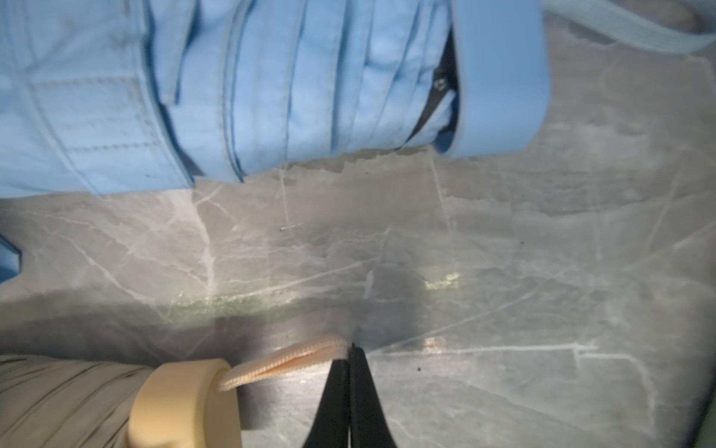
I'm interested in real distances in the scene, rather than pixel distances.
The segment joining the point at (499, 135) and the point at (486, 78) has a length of 14 mm.
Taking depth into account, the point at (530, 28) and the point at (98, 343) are 191 mm apart.
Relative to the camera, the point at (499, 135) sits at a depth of 67 mm.
